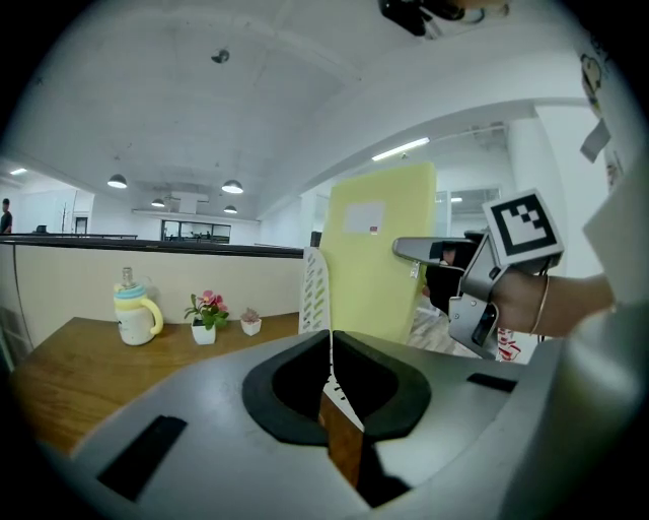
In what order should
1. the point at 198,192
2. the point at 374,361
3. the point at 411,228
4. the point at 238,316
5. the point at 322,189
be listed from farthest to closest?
the point at 198,192 → the point at 322,189 → the point at 238,316 → the point at 411,228 → the point at 374,361

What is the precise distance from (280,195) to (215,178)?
2477mm

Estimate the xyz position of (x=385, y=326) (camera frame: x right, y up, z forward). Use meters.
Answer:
(0.085, -0.100, 0.203)

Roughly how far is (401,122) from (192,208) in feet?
19.68

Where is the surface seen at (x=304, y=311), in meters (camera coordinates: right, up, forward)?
(-0.052, -0.125, 0.343)

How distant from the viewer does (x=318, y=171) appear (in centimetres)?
215.6

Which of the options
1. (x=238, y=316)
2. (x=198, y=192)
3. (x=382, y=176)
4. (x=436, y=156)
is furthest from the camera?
(x=198, y=192)

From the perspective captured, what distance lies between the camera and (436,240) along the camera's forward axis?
5.82 inches

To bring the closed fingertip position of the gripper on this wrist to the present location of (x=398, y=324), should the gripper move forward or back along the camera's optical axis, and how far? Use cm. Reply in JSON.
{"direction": "forward", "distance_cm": 8.3}

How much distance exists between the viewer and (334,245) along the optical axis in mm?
296

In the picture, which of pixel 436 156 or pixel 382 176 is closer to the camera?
pixel 382 176

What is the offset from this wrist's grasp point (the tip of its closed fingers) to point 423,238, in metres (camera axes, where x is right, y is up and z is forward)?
(0.106, 0.077, 0.053)

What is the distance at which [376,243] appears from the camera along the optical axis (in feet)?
0.77

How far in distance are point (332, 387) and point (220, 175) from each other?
17.425 ft

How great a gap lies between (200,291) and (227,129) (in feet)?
11.40

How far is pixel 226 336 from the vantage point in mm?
408

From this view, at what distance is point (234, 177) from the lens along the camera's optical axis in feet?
12.55

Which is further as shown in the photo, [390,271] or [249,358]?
[390,271]

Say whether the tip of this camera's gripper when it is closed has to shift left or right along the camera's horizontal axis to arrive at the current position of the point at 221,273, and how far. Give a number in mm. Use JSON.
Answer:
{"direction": "left", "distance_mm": 392}

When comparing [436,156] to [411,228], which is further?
[436,156]

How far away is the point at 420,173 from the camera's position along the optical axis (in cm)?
19.6

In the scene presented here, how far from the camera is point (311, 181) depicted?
7.952 ft

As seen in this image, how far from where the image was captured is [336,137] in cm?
184.0

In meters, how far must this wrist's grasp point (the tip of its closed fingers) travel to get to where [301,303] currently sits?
0.26

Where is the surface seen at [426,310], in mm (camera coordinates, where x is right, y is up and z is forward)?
(1864, -988, 2503)

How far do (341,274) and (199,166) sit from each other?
515.6 cm

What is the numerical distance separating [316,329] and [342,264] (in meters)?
0.15
